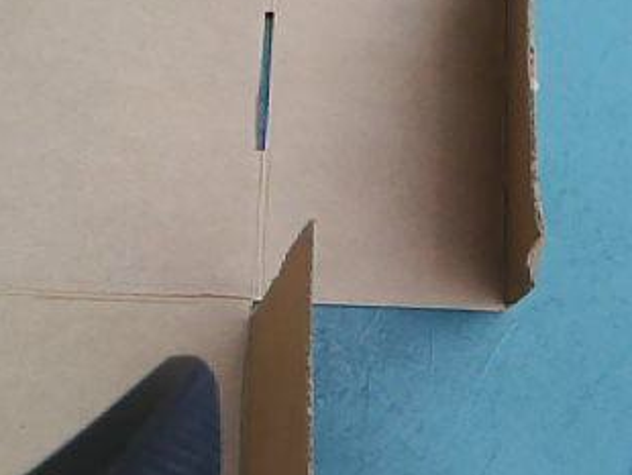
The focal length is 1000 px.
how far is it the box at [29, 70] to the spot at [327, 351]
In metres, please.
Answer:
0.159 metres
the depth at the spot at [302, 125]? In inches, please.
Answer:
16.3 inches
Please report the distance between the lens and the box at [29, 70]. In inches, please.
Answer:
15.9 inches
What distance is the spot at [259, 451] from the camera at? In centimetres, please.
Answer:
35.0 centimetres
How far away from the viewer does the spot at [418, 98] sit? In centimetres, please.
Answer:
42.2 centimetres
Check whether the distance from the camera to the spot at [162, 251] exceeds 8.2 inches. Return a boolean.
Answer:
true
